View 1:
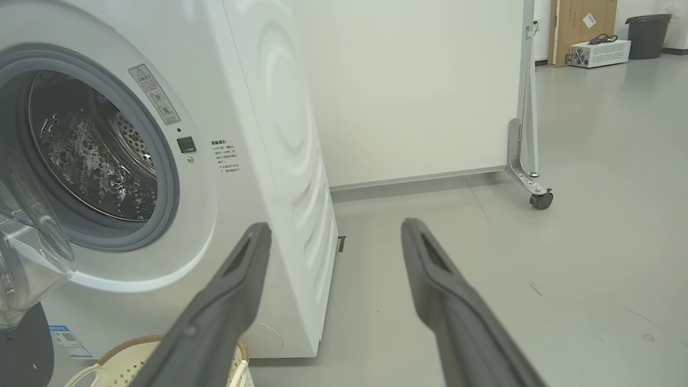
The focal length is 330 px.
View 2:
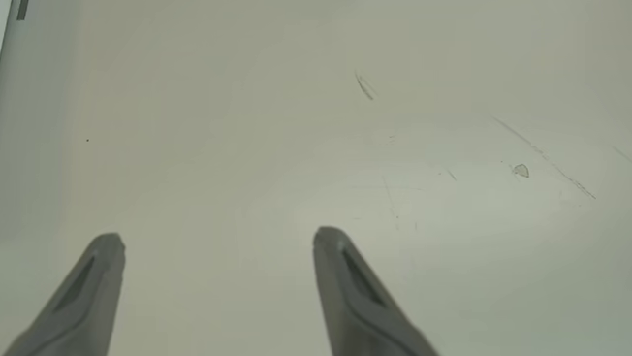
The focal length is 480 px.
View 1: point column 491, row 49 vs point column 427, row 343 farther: point column 491, row 49
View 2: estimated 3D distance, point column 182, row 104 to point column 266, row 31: 170 millimetres
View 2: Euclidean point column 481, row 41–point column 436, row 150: 209 millimetres
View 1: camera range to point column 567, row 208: 966 millimetres
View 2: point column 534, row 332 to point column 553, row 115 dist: 275 millimetres
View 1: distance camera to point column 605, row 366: 558 millimetres
